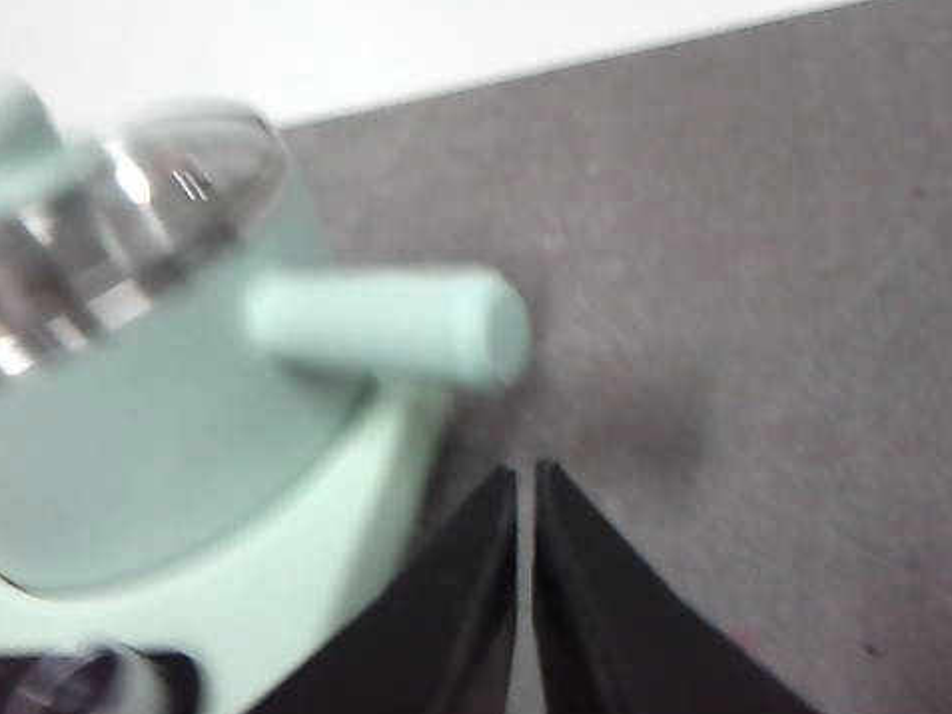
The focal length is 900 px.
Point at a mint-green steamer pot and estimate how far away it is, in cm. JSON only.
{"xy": [120, 346], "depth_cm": 24.9}
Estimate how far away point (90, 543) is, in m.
0.273
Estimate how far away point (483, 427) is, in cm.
38.1
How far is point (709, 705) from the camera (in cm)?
6.9
